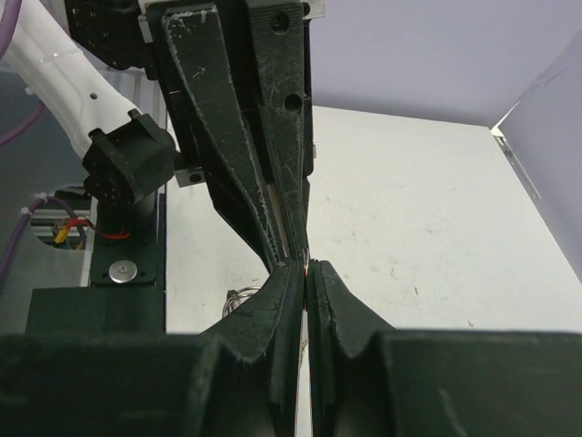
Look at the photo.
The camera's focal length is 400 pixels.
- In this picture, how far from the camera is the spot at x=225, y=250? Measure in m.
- 0.527 meters
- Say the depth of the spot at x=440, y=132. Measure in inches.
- 32.5 inches
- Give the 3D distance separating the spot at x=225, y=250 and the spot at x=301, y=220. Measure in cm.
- 37.3 centimeters
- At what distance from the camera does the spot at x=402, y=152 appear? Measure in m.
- 0.750 meters
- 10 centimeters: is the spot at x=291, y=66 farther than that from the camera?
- Yes
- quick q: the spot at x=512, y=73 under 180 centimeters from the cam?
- Yes
